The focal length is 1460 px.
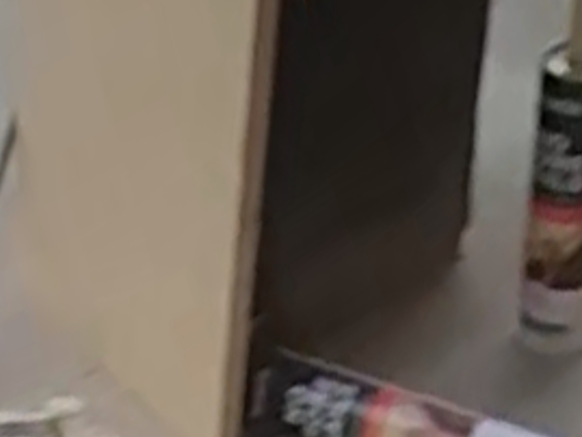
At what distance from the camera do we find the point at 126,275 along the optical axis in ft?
3.16

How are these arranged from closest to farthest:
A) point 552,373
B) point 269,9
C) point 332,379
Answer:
1. point 269,9
2. point 332,379
3. point 552,373

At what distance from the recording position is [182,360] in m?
0.94

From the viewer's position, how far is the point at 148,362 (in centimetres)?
95.1

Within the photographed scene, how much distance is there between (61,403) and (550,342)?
32.7cm

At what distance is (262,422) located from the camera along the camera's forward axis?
2.968ft

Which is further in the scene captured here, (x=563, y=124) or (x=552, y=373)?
(x=552, y=373)

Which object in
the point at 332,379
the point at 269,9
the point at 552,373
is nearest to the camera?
the point at 269,9

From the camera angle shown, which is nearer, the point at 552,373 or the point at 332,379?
the point at 332,379

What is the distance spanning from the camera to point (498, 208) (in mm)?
1154

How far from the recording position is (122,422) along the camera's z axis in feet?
3.09

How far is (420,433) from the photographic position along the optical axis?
867 mm

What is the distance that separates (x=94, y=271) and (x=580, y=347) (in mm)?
328

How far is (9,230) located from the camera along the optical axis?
0.96 meters

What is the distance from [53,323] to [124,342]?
5.0 centimetres

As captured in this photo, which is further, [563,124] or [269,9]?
[563,124]

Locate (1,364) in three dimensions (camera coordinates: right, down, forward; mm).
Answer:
(-188, 95, 942)

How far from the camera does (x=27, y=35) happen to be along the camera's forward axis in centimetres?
93.6

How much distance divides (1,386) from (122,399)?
0.08 m

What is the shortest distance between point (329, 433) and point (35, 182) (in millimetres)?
256

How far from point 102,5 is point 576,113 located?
0.30 m

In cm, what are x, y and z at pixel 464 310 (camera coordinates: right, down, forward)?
(13.5, 7.2, 116.9)

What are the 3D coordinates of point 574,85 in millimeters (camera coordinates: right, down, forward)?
(166, -78, 872)
